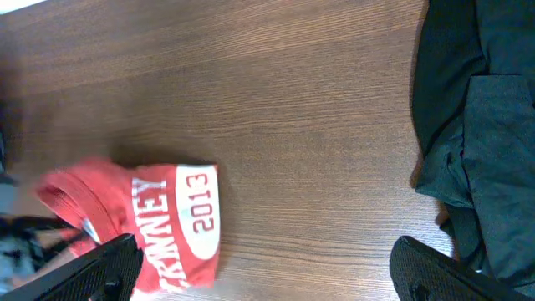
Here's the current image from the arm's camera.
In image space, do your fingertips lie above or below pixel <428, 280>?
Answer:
Above
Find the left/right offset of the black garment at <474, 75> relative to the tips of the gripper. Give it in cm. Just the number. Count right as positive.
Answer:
21.2
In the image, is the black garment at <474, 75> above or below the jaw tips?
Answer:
Above
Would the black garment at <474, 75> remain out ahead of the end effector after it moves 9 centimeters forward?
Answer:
Yes
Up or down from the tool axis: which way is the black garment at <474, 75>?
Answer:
up
